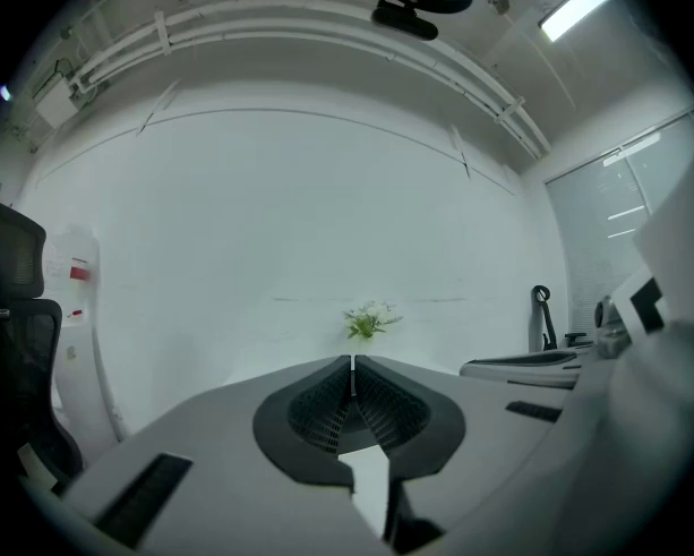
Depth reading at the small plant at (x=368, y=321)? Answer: About 53.7cm
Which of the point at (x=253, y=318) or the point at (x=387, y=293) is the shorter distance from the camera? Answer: The point at (x=253, y=318)
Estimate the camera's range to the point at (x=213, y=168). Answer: About 57.2cm
